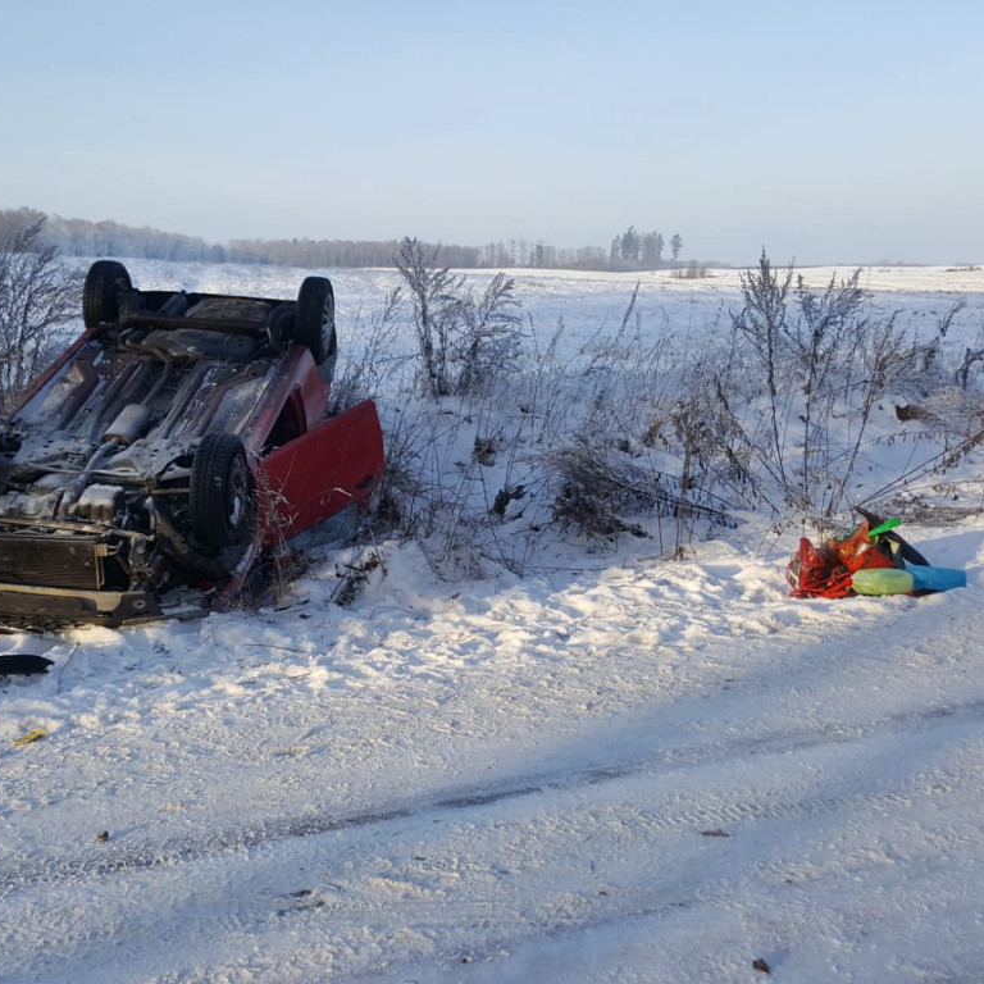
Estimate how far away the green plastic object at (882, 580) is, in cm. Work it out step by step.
Opposite edges: (851, 582), (914, 582)
True size ≈ 33.8 cm
Apparent size = 914 − 851 = 63 px
Focal length ≈ 980 px
Depth = focal length × true size / apparent size = 980 × 33.8 / 63 = 525.8 cm
